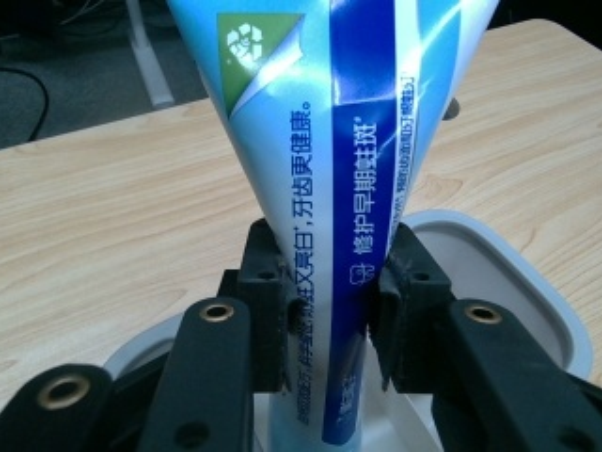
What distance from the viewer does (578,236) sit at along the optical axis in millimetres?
311

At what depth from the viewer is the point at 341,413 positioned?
0.329ft

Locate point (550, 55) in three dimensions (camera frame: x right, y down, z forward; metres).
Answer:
(0.276, -0.189, 0.460)

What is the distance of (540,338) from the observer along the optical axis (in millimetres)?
144

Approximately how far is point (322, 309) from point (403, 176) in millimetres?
32

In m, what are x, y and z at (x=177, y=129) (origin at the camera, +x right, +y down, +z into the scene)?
(-0.103, -0.081, 0.338)

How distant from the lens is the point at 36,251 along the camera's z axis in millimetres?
259

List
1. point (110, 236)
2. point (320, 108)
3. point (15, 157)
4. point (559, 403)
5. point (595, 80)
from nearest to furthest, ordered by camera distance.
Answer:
point (559, 403) → point (320, 108) → point (110, 236) → point (15, 157) → point (595, 80)

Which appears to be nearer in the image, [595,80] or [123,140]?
[123,140]

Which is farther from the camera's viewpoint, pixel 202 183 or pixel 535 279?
pixel 202 183

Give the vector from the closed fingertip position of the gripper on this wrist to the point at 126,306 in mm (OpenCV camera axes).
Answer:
(-111, 41, 130)

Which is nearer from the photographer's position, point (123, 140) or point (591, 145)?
point (123, 140)

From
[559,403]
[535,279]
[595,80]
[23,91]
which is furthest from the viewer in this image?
[23,91]

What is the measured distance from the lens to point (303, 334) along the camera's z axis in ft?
0.294

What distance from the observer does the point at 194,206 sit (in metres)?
0.293

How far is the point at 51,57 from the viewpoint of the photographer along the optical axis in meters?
1.412

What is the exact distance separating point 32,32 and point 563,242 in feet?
5.139

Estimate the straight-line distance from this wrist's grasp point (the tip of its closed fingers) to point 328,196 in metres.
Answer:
0.037

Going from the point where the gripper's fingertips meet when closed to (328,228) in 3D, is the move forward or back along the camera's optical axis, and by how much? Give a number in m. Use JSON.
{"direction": "back", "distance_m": 0.033}

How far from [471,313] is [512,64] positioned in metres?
0.457

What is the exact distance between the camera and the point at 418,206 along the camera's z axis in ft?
1.030

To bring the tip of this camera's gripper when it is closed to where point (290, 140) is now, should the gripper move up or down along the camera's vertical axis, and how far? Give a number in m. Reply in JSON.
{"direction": "up", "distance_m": 0.023}

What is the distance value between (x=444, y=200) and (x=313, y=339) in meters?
0.257

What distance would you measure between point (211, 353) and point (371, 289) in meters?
0.039

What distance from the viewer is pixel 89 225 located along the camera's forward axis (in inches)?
10.81

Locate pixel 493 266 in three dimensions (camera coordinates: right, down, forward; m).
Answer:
(0.073, 0.015, 0.157)

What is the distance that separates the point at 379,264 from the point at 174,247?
212mm
